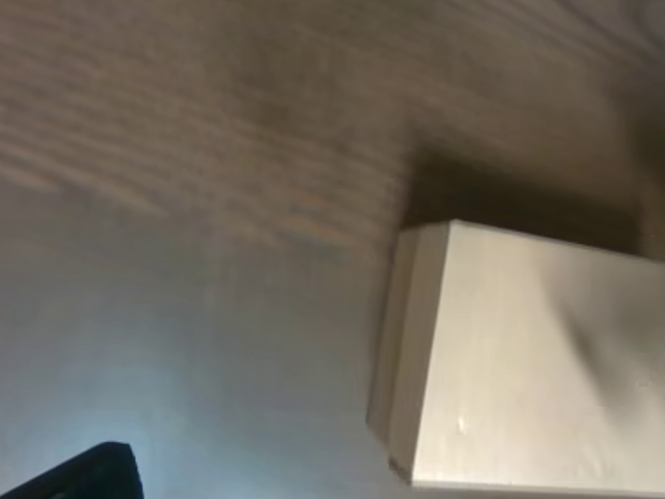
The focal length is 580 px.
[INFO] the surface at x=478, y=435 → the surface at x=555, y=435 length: 4.6 cm
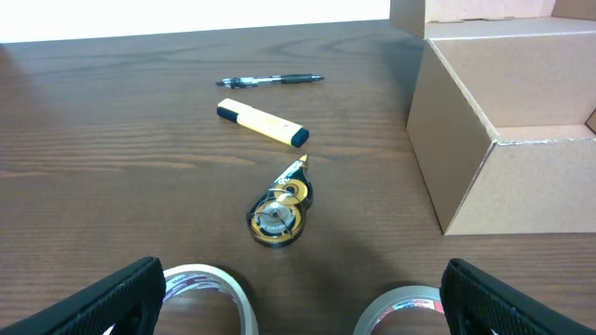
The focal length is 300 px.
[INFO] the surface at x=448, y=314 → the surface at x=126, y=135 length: 36.6 cm
